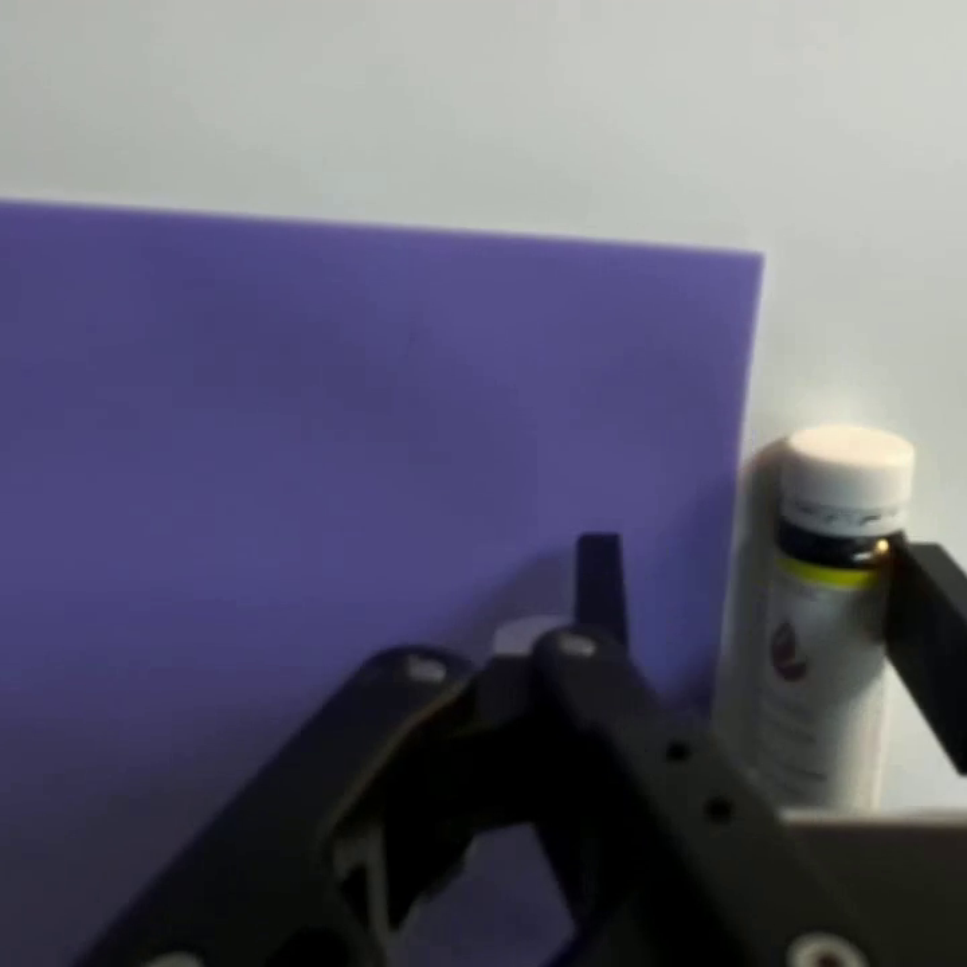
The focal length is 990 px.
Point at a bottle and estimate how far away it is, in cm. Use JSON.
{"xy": [845, 478], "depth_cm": 16.6}
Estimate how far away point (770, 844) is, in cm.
8.2
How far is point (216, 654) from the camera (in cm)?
17.4
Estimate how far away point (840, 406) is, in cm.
18.0
